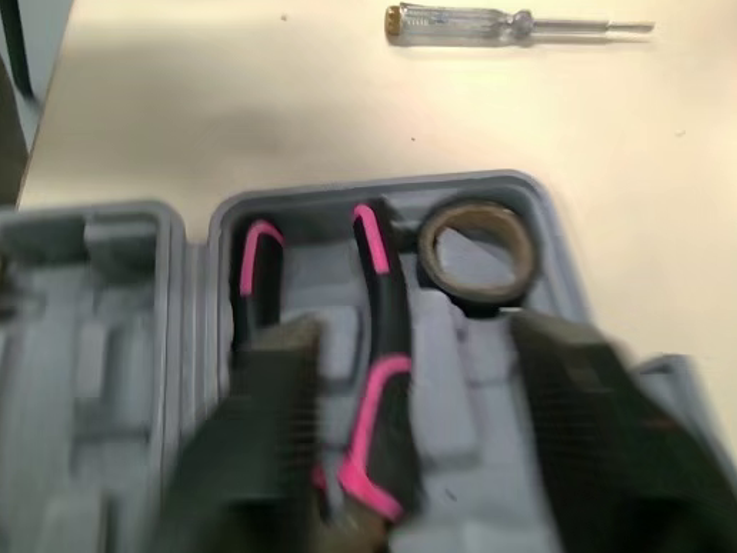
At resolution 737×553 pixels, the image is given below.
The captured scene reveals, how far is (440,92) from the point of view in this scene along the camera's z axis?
25.2cm

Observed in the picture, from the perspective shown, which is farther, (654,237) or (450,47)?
(450,47)

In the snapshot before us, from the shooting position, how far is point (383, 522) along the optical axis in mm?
146

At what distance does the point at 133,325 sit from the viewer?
18.5 centimetres

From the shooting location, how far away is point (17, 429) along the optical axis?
0.17 metres

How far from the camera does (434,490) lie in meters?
0.16

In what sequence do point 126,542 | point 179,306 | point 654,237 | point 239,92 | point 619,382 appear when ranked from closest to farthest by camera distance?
point 619,382, point 126,542, point 179,306, point 654,237, point 239,92

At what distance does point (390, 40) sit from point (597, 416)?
0.24m

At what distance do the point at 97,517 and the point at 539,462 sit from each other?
128 mm

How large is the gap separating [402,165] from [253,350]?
0.17 metres

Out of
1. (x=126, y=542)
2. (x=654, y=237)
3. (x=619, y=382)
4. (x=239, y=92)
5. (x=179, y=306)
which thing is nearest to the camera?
(x=619, y=382)

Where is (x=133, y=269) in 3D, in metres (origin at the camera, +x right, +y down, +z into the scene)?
(-0.082, -0.003, 0.195)

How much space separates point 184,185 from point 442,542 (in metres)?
0.16

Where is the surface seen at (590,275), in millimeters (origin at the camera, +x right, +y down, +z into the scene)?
(82, -1, 206)

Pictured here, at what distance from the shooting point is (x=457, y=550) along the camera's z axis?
0.15 meters

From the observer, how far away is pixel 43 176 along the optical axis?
22.7 centimetres

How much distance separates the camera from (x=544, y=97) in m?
0.25

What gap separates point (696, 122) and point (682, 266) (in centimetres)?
7.8

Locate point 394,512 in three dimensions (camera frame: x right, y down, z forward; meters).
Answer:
(0.007, 0.061, 0.145)

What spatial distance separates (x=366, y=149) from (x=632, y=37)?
0.15 meters

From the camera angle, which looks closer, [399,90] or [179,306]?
[179,306]

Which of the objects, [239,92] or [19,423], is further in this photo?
[239,92]

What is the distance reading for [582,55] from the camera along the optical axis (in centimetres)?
26.4
